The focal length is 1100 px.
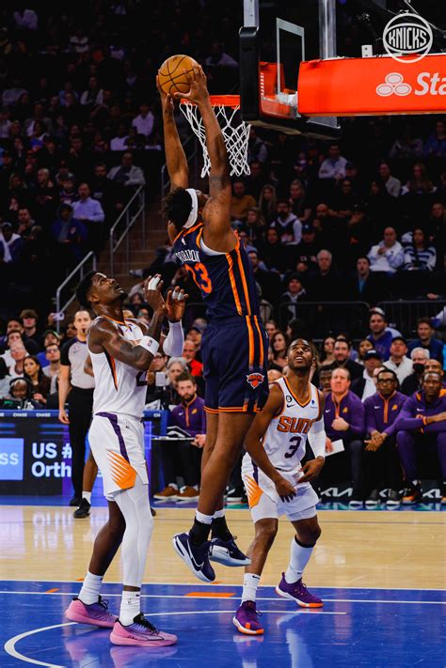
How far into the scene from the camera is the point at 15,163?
21031 millimetres

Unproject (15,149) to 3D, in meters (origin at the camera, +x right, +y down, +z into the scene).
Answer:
(-3.99, -3.55, 21.23)

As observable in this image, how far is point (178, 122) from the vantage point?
20906 mm

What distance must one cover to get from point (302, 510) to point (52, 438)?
6.49 m

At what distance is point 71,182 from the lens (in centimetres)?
1977

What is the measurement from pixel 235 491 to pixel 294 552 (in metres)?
5.70

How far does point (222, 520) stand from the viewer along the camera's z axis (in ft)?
22.7

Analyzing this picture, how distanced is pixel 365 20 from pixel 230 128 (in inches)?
60.6

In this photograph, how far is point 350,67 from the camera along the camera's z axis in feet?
26.2

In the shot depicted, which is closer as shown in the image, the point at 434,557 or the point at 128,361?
the point at 128,361

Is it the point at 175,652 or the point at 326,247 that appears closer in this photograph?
the point at 175,652

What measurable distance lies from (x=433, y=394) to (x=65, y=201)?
30.8 ft

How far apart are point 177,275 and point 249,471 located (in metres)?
9.55

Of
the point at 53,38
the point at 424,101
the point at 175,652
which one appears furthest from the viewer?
the point at 53,38

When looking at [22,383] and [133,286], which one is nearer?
[22,383]

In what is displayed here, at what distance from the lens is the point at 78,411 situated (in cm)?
1200

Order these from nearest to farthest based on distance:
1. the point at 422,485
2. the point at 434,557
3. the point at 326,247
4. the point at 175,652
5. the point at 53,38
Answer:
1. the point at 175,652
2. the point at 434,557
3. the point at 422,485
4. the point at 326,247
5. the point at 53,38

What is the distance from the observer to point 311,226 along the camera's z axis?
56.2 ft

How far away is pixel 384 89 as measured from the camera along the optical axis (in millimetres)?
7840

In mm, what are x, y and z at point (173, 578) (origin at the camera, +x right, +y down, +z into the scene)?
(-392, 1939, 8742)

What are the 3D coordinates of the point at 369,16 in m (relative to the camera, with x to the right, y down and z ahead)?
(1.16, -2.53, 8.77)

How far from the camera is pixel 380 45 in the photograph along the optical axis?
27.1ft

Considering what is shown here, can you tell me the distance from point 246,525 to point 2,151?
12420 millimetres
